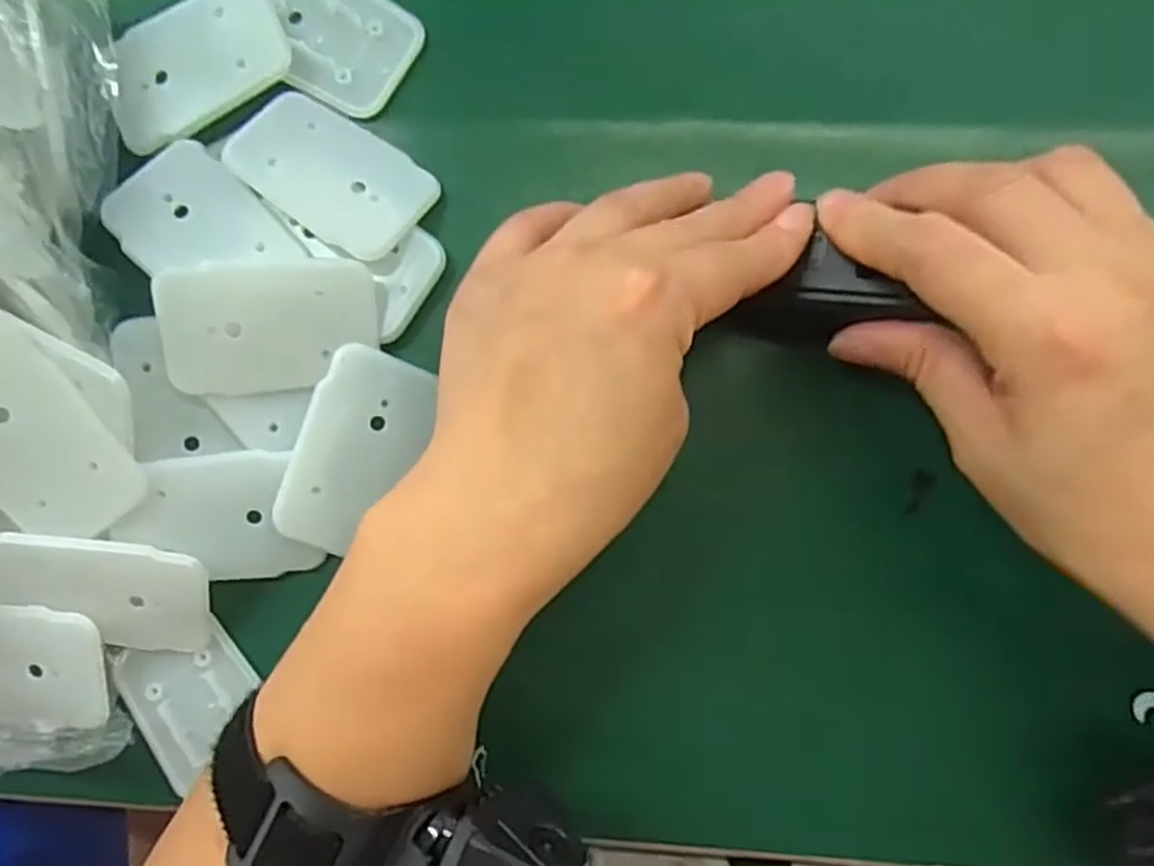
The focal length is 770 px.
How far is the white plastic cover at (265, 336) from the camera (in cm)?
25.7
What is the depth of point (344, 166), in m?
0.26
